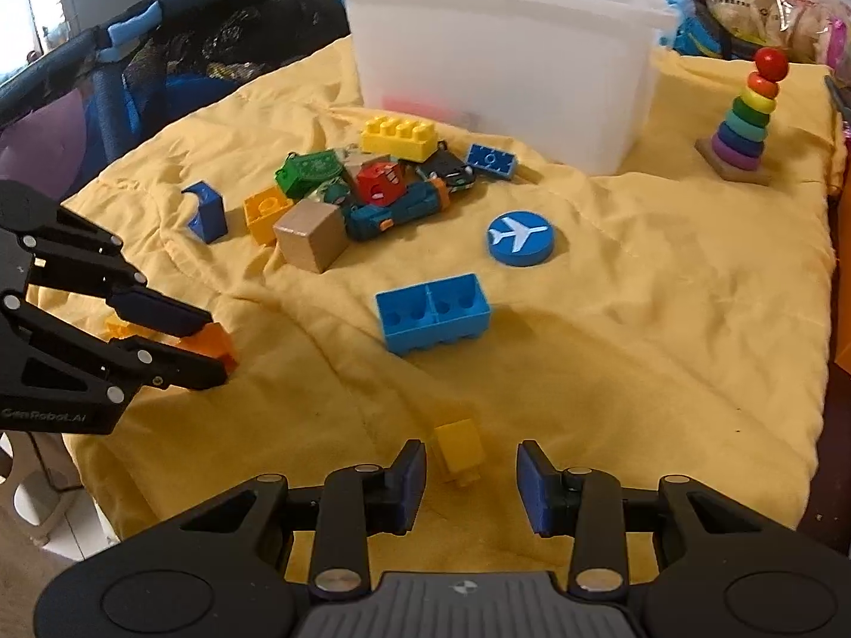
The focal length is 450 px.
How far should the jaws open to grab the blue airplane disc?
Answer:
0.04 meters
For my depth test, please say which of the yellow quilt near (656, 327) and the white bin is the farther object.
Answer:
the white bin
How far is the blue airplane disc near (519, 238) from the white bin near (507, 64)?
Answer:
0.13 meters
